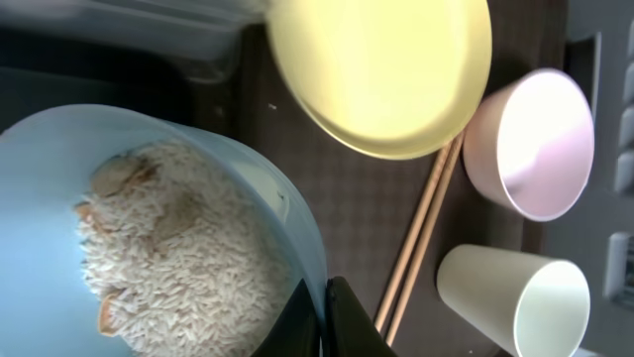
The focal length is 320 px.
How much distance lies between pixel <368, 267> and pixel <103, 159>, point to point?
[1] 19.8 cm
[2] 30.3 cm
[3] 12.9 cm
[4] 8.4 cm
[1]
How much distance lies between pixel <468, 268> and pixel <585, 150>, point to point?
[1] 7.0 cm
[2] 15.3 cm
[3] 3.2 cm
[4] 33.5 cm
[2]
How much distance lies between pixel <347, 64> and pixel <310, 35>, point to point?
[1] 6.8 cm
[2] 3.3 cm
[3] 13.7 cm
[2]
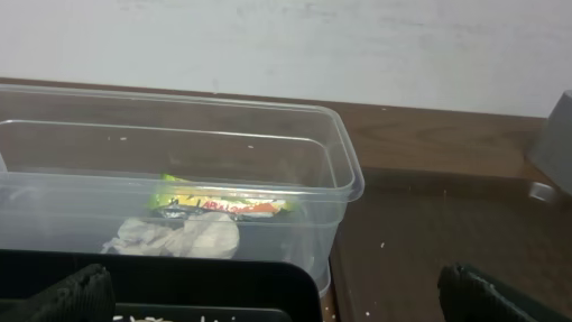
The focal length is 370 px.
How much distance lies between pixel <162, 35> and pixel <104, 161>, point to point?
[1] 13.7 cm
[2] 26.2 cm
[2]
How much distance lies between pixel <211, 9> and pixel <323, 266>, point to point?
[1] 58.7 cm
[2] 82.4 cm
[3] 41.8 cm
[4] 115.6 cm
[3]
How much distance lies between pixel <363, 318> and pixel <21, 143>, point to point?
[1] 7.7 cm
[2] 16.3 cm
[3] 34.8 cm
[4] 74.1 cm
[3]
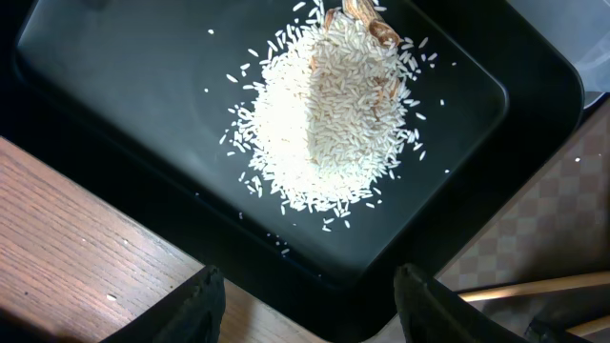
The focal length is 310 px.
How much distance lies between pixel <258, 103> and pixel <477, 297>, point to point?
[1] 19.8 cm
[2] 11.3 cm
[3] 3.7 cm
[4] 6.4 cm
[1]
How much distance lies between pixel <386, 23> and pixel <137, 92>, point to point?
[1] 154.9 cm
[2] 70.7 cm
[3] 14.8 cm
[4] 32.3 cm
[3]
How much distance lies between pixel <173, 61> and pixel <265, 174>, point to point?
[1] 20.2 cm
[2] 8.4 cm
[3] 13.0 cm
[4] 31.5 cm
[2]
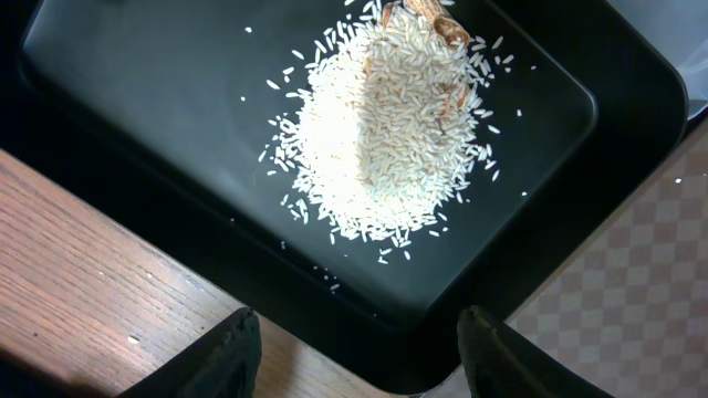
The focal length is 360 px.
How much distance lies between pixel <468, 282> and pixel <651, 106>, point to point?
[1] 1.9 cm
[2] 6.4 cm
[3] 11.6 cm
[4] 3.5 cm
[3]
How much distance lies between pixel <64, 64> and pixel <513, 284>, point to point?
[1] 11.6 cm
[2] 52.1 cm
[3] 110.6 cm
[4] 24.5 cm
[4]
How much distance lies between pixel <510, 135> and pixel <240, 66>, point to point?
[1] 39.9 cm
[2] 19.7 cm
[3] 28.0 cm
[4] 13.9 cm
[4]
